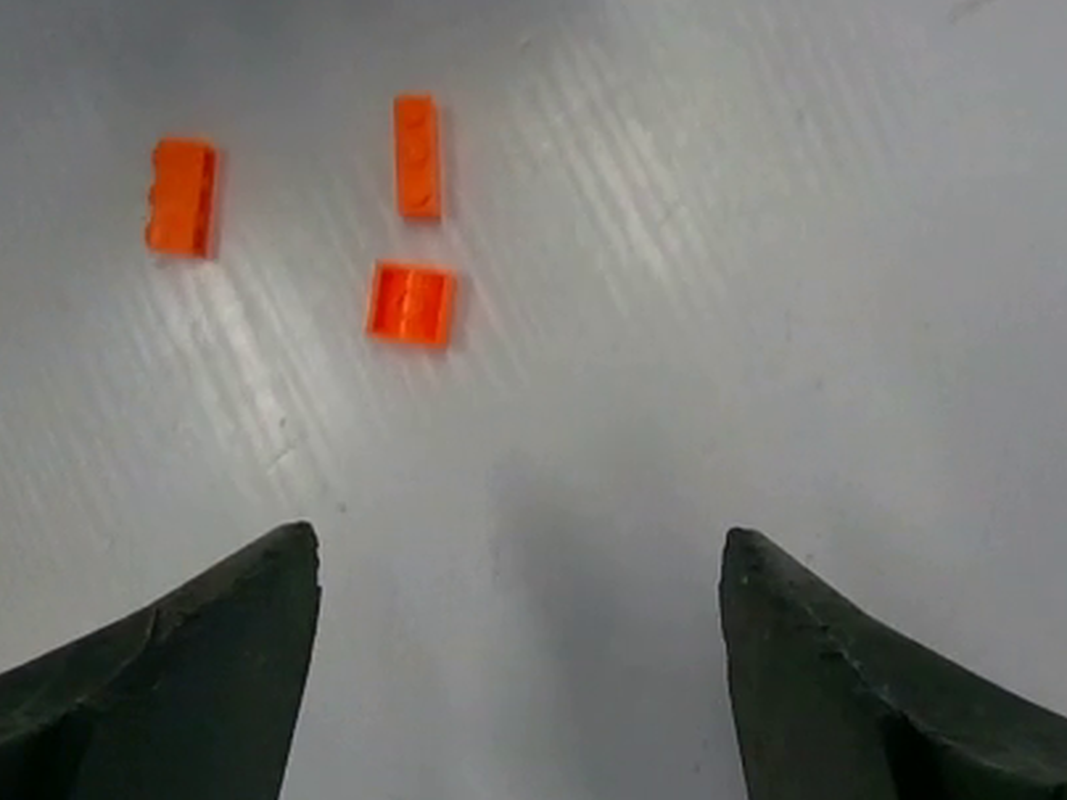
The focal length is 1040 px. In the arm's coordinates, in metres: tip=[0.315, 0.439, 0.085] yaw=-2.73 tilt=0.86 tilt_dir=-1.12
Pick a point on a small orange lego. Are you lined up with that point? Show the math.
Small orange lego: at (410, 294)
Where the gripper would land if lowered vertically: (546, 504)
Gap right in the image ≈ -0.028 m
Gap up in the image ≈ 0.044 m
Image right, in the arm's axes = (cos(yaw), sin(yaw)) = (cos(-2.73), sin(-2.73)) = (-0.916, -0.400)
Image up, in the arm's axes = (-sin(yaw), cos(yaw)) = (0.400, -0.916)
Move = gap right × image right + gap up × image up = -0.028 × (-0.916, -0.400) + 0.044 × (0.400, -0.916) = (0.043, -0.029) m
Goal = tip + move = (0.315, 0.439) + (0.043, -0.029) = (0.358, 0.410) m
Distance to move = √(0.043² + (-0.029)²) = 0.052 m
Lined up (within 0.02 m)? 0.052 ≥ 0.02, so no
